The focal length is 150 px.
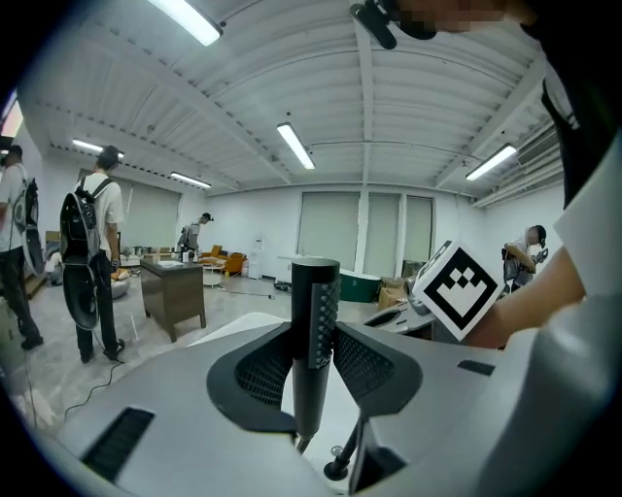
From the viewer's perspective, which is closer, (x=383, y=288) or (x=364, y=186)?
(x=383, y=288)

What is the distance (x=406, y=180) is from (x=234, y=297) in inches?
176.75

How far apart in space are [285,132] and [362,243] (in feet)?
9.081

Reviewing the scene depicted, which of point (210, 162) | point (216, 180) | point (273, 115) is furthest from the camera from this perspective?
point (216, 180)

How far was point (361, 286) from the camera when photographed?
2.839 m

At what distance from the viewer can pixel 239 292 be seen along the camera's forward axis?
9.166ft

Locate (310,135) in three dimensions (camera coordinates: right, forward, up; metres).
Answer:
(0.019, 2.079, 1.913)

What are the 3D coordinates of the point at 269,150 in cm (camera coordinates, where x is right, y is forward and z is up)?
(-79.9, 256.7, 199.3)

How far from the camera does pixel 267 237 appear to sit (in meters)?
4.135

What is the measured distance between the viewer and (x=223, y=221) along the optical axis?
4.650m

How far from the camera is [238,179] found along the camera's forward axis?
394.1 centimetres

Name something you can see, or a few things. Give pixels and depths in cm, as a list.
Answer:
- desk [175, 290]: 108.1 cm

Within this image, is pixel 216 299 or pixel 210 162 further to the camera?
pixel 210 162

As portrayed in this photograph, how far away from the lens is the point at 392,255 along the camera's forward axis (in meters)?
3.267

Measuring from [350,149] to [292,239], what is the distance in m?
2.543

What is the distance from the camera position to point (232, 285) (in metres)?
3.102

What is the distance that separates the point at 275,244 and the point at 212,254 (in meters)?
2.519

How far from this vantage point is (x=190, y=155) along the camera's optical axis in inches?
96.67
